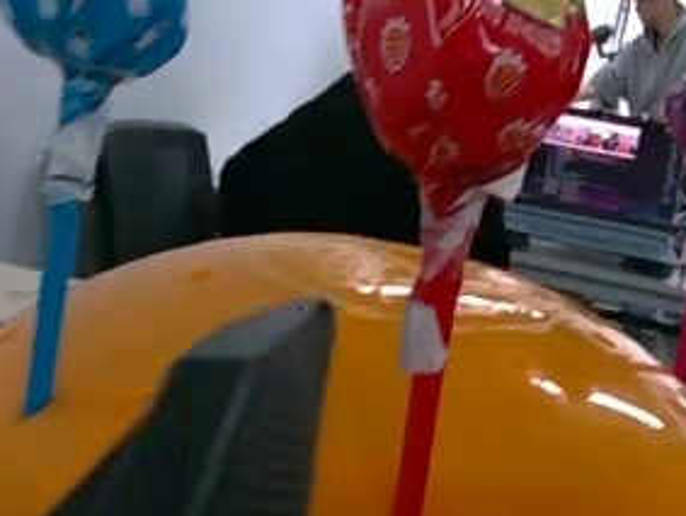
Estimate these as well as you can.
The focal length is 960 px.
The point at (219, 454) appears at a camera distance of 2.8 inches.
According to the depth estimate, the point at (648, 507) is 5.3 inches from the camera.
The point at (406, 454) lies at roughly 5.1 inches from the camera.
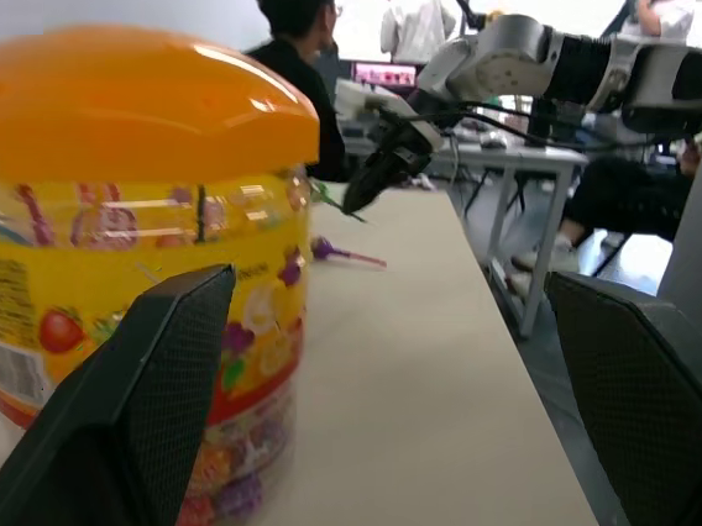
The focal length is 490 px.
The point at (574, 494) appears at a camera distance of 10.3 inches.
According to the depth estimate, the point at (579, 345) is 3.4 inches from the camera.
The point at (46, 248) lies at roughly 5.6 inches from the camera.
